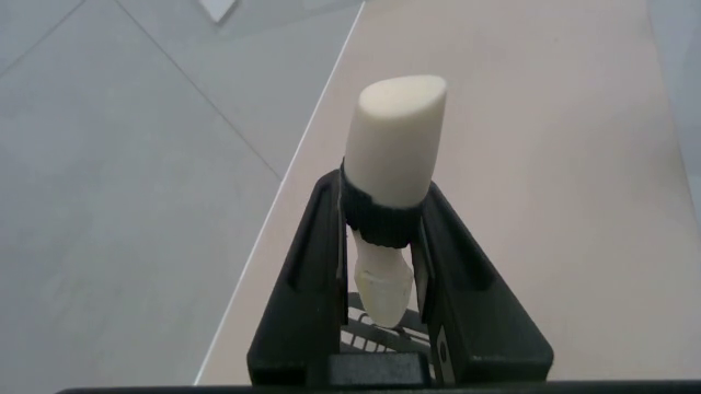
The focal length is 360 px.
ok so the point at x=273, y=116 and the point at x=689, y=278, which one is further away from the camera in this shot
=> point at x=273, y=116
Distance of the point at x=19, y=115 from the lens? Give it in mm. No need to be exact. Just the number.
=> 345
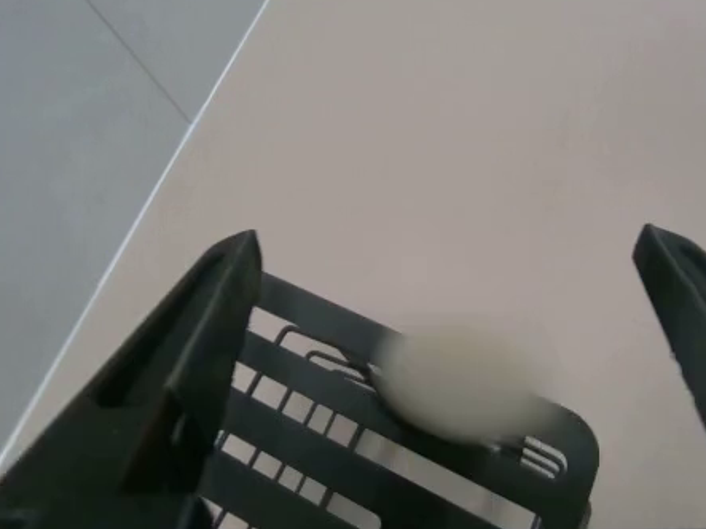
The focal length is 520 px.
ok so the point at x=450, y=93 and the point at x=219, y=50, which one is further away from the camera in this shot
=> point at x=219, y=50
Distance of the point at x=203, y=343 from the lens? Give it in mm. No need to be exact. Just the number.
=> 97
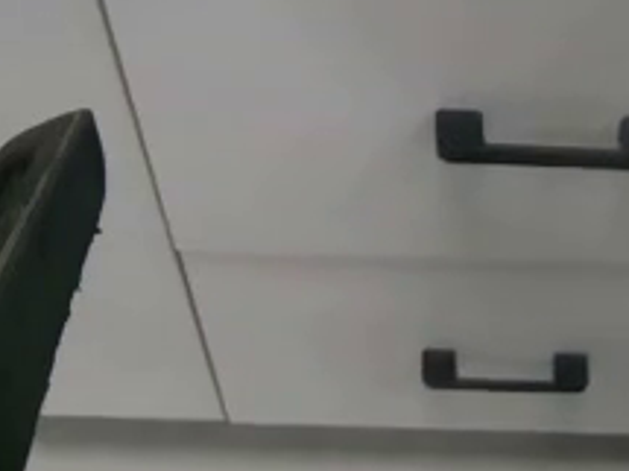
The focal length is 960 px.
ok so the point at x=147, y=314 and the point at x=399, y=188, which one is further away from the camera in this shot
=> point at x=147, y=314
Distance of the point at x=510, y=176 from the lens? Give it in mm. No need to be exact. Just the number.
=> 458
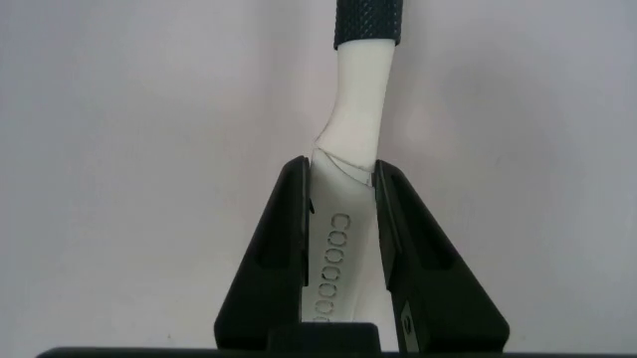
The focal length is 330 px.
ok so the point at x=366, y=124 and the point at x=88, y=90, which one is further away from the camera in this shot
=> point at x=88, y=90
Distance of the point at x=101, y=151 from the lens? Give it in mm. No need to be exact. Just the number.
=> 190
